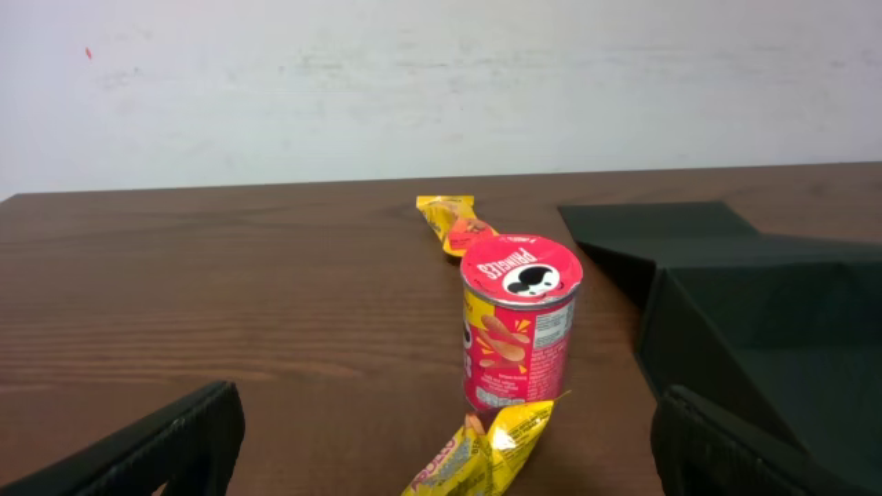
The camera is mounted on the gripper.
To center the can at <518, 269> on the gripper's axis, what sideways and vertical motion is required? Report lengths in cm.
It's 4.2 centimetres right and 5.0 centimetres down.
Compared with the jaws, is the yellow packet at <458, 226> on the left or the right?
Right, judging by the image.
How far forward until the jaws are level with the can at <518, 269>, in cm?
15.1 centimetres more.
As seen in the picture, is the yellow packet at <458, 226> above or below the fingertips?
The yellow packet at <458, 226> appears above the fingertips in the picture.
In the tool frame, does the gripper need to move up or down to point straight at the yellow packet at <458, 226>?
Go down.
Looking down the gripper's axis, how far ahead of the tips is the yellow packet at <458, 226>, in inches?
Something like 13.1 inches.
